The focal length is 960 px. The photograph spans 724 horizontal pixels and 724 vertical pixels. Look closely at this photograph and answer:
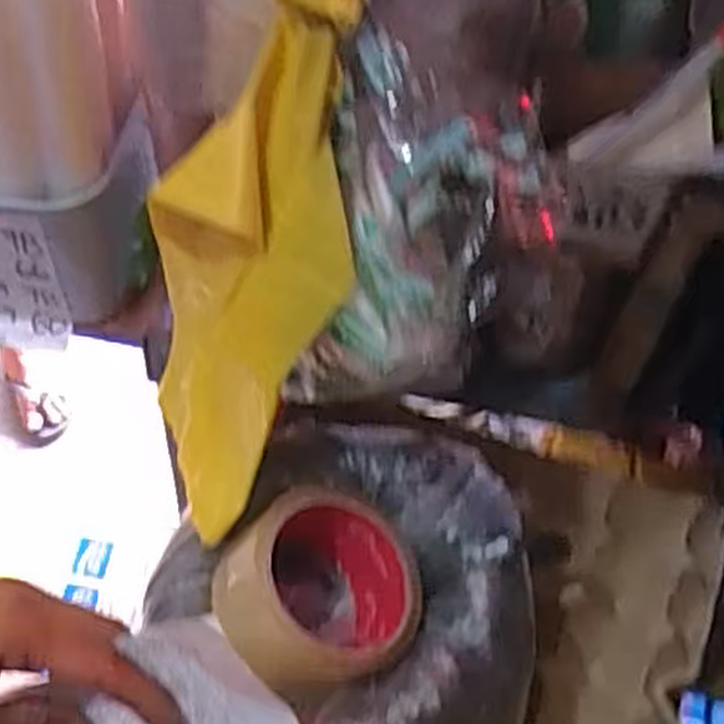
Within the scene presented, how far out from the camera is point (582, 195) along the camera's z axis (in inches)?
18.16

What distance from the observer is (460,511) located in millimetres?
493

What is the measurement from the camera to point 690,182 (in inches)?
17.18

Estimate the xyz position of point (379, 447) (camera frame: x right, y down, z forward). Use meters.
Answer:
(0.009, 0.047, 0.526)

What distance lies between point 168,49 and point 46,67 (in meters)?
0.062

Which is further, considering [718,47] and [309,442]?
[309,442]

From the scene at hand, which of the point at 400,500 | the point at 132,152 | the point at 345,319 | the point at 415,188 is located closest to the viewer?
the point at 415,188

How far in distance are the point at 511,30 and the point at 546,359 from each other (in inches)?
7.41

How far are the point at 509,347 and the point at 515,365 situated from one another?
0.042 ft

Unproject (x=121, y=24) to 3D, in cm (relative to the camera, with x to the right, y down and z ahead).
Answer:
(-12.2, -17.1, 48.8)

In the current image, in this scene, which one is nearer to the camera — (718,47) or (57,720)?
(57,720)

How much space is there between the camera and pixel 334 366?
46.3 cm

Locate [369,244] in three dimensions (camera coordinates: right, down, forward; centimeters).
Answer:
(0.2, -4.6, 38.8)

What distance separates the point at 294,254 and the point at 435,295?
0.243 ft

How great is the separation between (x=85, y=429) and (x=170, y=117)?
1172 millimetres

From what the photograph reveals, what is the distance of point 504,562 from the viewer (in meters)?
0.468

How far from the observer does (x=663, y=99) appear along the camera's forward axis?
44.6 centimetres

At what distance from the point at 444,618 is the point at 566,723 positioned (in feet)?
0.468

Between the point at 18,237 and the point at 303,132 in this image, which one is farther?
the point at 18,237

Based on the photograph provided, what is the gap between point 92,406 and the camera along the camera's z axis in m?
1.597

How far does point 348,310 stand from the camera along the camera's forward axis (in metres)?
0.423

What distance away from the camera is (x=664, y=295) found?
19.38 inches

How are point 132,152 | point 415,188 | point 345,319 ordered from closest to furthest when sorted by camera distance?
point 415,188 < point 345,319 < point 132,152
